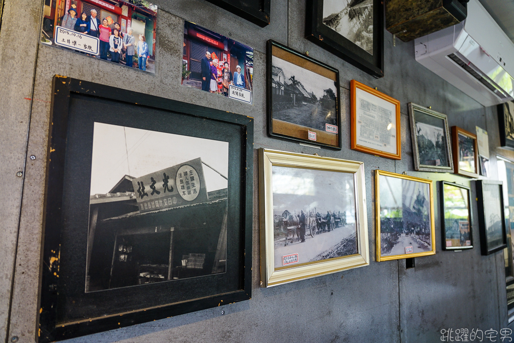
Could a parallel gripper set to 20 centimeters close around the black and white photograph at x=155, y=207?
No

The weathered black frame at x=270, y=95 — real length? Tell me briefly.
About 35.5 centimeters.

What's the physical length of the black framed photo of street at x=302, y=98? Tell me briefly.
Looks like 37.7 centimeters.

